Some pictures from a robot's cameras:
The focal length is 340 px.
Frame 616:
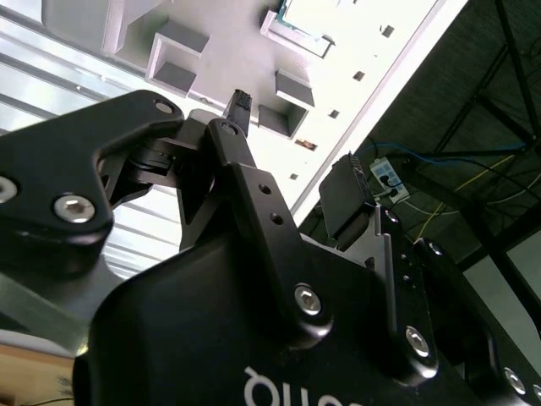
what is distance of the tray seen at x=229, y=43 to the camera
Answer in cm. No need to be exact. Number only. 27
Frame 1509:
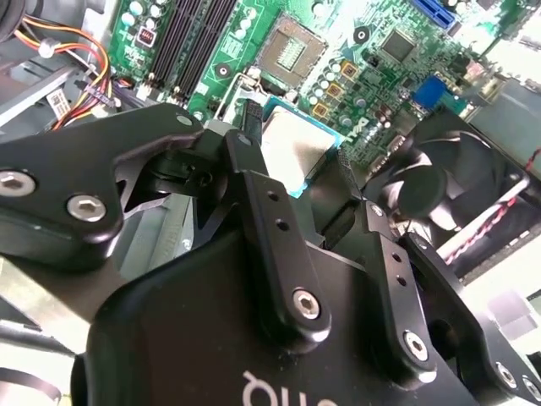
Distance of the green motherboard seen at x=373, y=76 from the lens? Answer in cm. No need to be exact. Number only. 27
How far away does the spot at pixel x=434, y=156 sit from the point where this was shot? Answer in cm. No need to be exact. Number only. 22
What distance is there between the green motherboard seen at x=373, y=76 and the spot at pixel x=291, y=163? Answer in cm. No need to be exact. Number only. 15
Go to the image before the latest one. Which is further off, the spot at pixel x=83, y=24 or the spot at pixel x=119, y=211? spot at pixel x=119, y=211
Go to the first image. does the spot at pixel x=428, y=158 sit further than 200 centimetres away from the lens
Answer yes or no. no
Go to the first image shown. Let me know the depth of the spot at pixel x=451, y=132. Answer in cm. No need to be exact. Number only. 123
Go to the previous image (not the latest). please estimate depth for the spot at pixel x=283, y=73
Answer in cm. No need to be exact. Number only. 28
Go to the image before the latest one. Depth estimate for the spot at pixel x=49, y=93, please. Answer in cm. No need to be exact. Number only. 30
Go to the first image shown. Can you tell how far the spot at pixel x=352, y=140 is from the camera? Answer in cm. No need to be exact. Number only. 33
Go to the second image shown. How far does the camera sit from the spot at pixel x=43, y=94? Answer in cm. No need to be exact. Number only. 20
